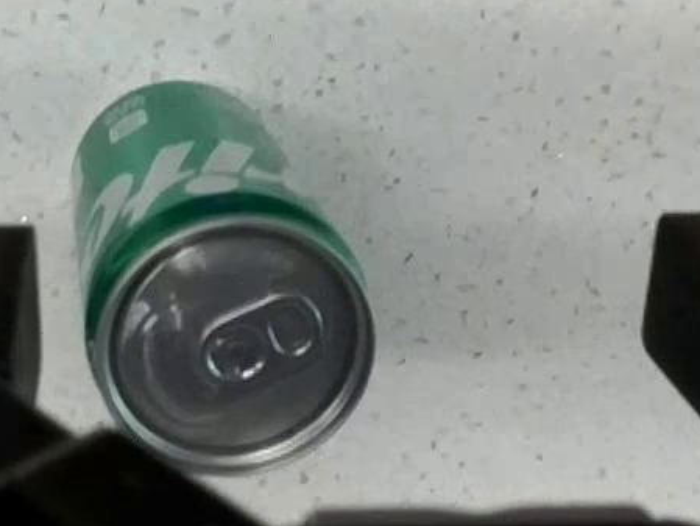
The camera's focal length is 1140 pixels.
| camera depth of point column 253, row 189 (centimetres) | 22 |
| distance from camera to point column 343, row 475 (centimetres) | 37 |
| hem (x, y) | no hem in view |
| farther item, the can at column 239, row 344 vs point column 470, row 403 | point column 470, row 403 |
